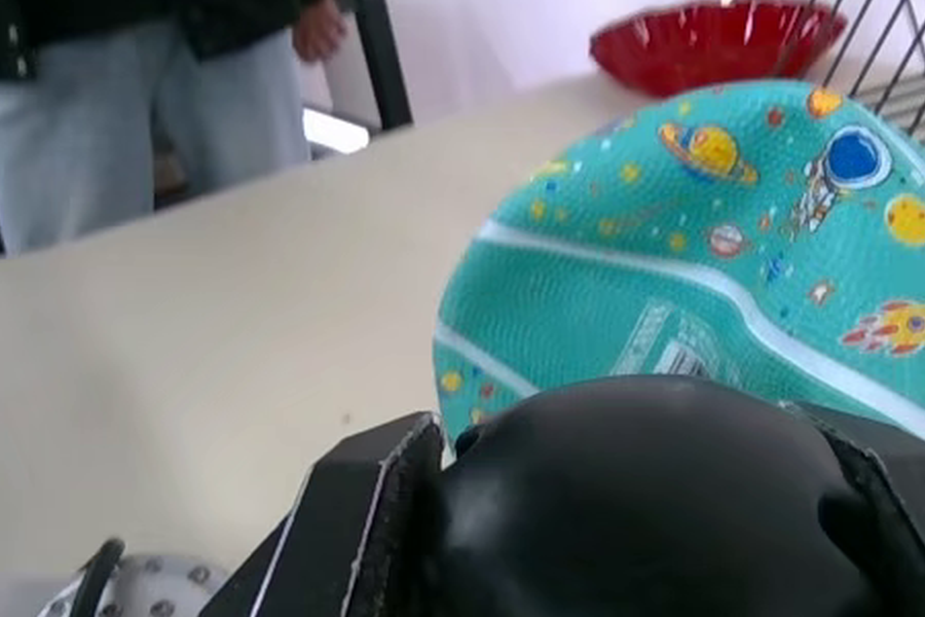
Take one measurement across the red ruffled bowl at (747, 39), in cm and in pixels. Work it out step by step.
Real span ≈ 22.8 cm
Opposite edges: (596, 61), (846, 25)
Span in pixels = √((846 - 596)² + (61 - 25)²) = 253 px
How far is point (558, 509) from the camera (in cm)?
6.7
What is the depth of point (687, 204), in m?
0.212
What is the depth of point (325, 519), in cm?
7.0
